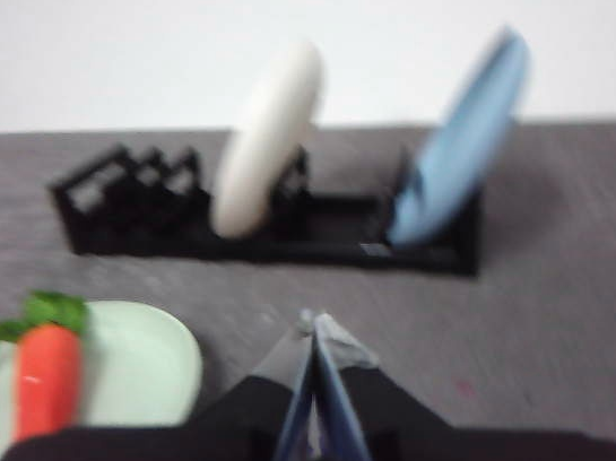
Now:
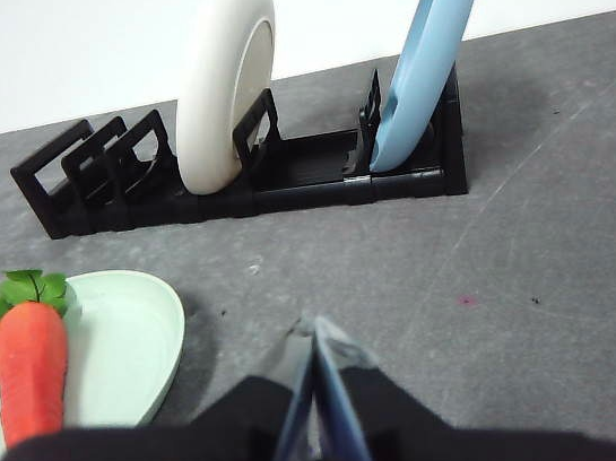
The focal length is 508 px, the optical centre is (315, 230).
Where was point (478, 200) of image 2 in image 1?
[487, 289]
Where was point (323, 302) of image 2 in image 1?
hidden
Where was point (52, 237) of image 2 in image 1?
[73, 252]
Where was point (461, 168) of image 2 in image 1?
[472, 251]
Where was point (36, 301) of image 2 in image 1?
[57, 322]
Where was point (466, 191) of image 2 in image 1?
[475, 276]
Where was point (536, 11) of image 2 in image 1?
[559, 106]
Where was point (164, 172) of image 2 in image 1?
[192, 207]
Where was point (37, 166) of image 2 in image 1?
[71, 183]
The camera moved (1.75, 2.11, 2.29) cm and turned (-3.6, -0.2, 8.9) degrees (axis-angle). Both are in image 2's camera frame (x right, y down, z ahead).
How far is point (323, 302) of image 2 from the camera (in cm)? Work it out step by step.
In image 1: hidden, so can't triangulate
Estimated depth ≈ 33.2 cm
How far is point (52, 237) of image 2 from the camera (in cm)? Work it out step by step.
In image 1: (73, 252)
Lens distortion: small
Corrected for the turn = (73, 252) rotated by (3.6, 0.2, -8.9) degrees = (80, 257)
Disparity in x = 80 - 52 = 28 px
Pixels from centre = 80 - 315 = -235 px
Depth = (focal length · move right - pixels from centre · move ahead) / disparity = (508 · 1.75 - (-235) · 2.29) / 28 = (889 - (-538.15)) / 28 = 1427.15 / 28 = 51.0 cm
